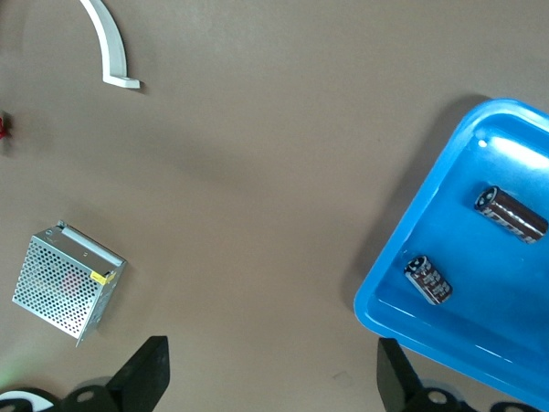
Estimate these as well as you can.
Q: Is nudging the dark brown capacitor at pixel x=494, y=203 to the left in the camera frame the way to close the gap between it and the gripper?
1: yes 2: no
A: 1: yes
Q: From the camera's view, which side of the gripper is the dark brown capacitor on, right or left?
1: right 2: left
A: 1: right
